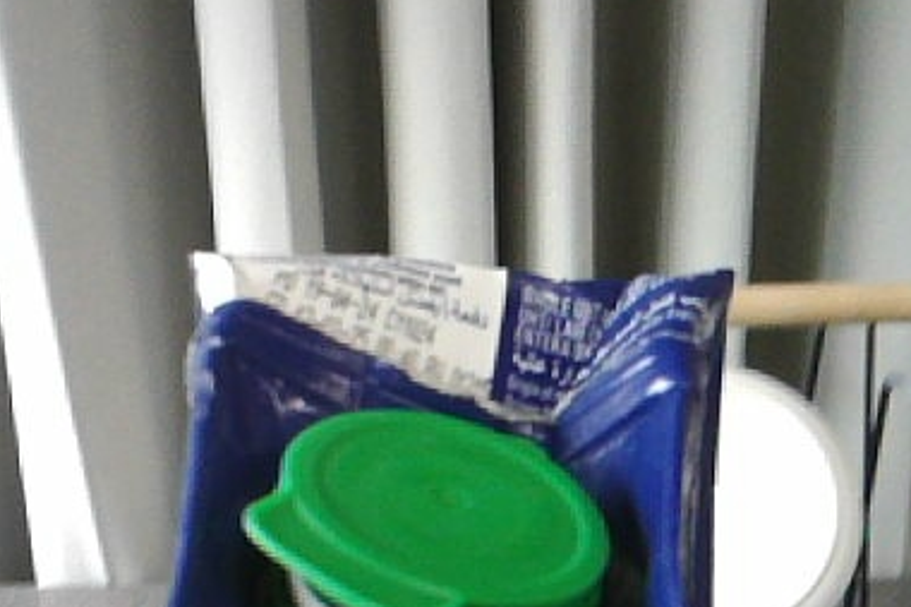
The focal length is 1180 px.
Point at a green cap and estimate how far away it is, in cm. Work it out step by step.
Position in the image: (439, 529)
Endpoints: (280, 481), (601, 578)
Apparent size = √((601 − 280)² + (578 − 481)²) = 335 px
Real size ≈ 2.9 cm
Depth = focal length × real size ÷ apparent size = 1180 × 2.9 ÷ 335 = 10.2 cm
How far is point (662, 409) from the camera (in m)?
0.116
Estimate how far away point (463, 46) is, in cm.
50.5
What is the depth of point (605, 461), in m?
0.119
